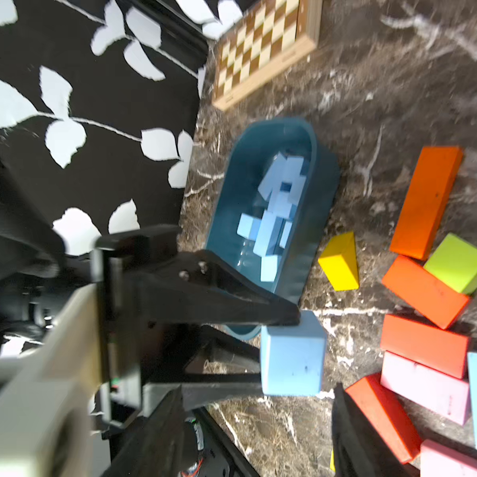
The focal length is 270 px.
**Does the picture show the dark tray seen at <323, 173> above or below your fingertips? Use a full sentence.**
In the picture, the dark tray seen at <323, 173> is above the fingertips.

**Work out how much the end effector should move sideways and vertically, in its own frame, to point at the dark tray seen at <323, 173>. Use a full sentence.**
The alignment correction needed for the dark tray seen at <323, 173> in the end effector's frame is 2.7 in to the right and 1.0 in up.

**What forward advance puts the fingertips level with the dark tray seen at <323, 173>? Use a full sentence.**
Moving straight along its axis, the tool tip reaches the level of the dark tray seen at <323, 173> after 8.6 in.

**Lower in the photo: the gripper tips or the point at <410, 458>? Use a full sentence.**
In the photo, the point at <410, 458> appears lower than the gripper tips.

